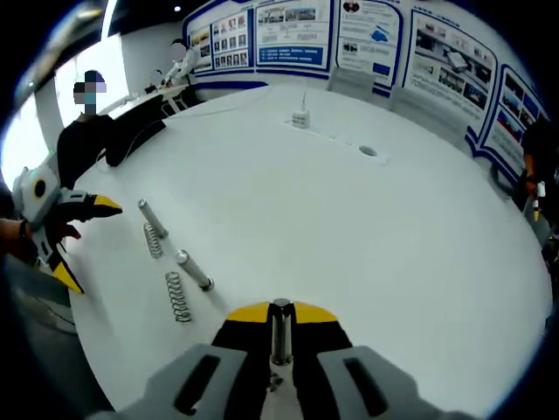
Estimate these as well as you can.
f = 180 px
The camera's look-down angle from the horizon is 47°.
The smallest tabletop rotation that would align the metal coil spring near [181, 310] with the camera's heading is 29°.
